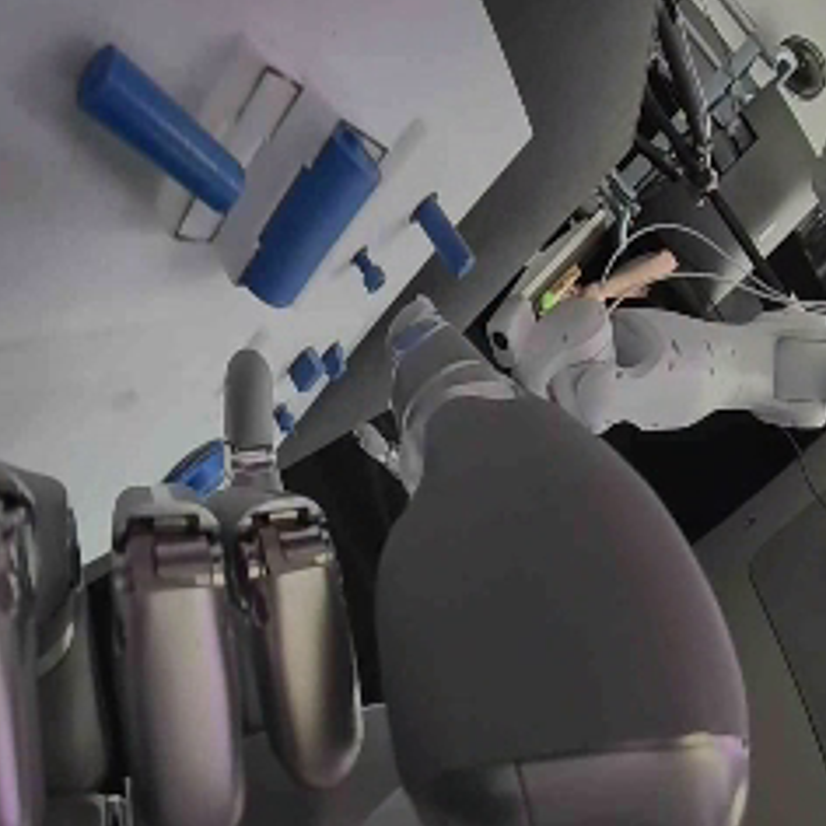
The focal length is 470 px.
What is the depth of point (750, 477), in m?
2.23
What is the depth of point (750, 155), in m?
1.13
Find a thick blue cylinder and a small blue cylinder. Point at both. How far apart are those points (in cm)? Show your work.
Thick blue cylinder: at (323, 204), depth ≈ 16.0 cm
Small blue cylinder: at (117, 92), depth ≈ 8.6 cm
Offset in the image plane ≈ 4.1 cm
Depth offset = 16.0 - 8.6 = 7.4 cm
Straight-line distance = √(offset in the image plane² + depth offset²) = √(4.1² + 7.4²) = 8.5 cm
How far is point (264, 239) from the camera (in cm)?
16.8
